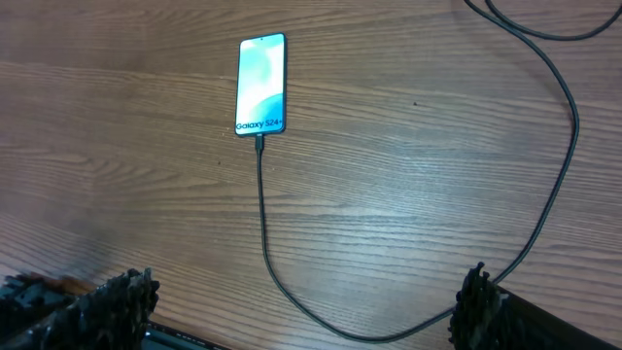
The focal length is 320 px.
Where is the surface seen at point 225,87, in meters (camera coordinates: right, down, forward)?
(-0.127, -0.132, 0.486)

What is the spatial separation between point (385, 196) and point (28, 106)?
675mm

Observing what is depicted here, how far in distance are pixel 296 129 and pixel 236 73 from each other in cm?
14.2

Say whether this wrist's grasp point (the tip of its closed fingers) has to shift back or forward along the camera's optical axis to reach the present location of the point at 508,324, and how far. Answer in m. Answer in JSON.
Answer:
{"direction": "back", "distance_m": 0.022}

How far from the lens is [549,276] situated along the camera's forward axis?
1.071 feet

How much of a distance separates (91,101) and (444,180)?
589mm

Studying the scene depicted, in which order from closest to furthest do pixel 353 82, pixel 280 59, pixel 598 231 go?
pixel 598 231 < pixel 353 82 < pixel 280 59

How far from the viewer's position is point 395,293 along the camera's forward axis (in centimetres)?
36.0

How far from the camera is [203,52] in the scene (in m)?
0.513

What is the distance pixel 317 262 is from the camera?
390mm

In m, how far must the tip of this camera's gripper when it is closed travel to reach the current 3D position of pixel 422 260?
0.304

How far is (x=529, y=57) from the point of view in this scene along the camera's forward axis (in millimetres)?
382

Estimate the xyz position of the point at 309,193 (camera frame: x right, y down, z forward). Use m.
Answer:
(0.002, 0.026, 0.413)

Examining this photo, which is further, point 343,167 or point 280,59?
point 280,59

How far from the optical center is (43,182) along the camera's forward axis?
538 mm

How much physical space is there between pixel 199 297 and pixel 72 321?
0.391m

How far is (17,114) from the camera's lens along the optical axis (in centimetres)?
59.4

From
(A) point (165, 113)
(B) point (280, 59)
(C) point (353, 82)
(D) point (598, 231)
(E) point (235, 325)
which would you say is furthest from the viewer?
(A) point (165, 113)

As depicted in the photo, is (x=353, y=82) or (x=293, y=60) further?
(x=293, y=60)

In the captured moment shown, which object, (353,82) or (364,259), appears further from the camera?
(353,82)

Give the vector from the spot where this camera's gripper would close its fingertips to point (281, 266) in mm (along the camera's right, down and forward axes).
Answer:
(-34, 83, 305)

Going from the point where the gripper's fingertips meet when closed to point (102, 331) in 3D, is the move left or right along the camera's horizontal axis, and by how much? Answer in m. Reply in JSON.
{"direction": "left", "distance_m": 0.047}

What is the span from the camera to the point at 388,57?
42.8 cm

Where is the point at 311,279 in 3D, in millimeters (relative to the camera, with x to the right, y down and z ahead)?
(4, 130, 388)

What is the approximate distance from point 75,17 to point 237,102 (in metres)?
0.436

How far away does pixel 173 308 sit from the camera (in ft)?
1.393

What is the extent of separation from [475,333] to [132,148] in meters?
0.539
